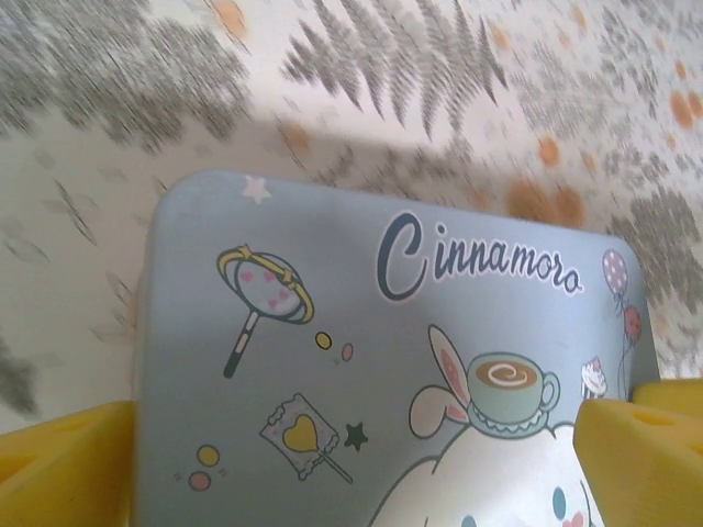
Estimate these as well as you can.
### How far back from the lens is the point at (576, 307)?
5.4in.

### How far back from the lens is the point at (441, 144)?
9.1in.

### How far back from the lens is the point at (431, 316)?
4.2in.

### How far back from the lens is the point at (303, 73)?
7.7in.

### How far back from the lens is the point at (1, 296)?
4.9in.

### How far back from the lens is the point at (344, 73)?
8.2in.

